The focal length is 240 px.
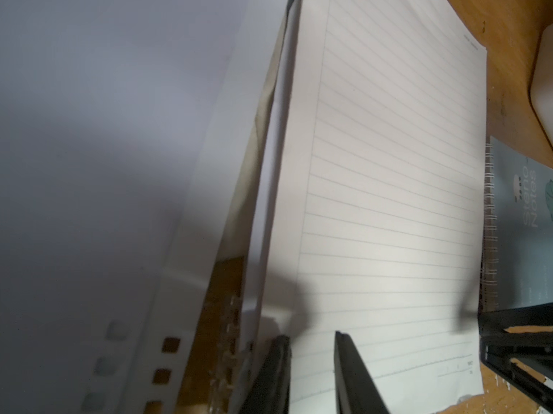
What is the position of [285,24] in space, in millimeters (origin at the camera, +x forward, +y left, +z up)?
(114, -5, 80)

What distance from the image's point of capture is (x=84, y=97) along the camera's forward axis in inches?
3.33

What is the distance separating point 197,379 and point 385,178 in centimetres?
12.5

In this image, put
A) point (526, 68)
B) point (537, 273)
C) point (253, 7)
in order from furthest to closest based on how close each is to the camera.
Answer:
point (526, 68) → point (537, 273) → point (253, 7)

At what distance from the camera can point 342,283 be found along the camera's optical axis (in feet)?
0.385

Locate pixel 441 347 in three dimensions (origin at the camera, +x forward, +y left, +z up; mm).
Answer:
(148, -109, -88)

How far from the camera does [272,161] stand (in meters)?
0.106

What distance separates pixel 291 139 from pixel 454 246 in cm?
14.0

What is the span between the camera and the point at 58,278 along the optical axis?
0.082 metres

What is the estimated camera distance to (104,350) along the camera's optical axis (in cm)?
8.3

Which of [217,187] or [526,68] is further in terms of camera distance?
[526,68]

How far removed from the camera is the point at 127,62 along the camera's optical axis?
9.0 cm

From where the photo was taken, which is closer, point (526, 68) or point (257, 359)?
point (257, 359)

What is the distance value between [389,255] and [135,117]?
130 mm

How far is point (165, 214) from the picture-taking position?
0.093 m

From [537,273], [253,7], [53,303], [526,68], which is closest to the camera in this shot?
[53,303]

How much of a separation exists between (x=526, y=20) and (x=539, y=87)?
0.290 ft

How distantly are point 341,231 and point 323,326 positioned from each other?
0.043 m

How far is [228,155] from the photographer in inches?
3.94

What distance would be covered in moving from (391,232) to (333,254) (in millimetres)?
42

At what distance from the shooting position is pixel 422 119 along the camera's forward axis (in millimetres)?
152

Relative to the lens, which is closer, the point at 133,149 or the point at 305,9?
the point at 133,149

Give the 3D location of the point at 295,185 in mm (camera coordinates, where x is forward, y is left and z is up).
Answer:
(109, -9, 9)
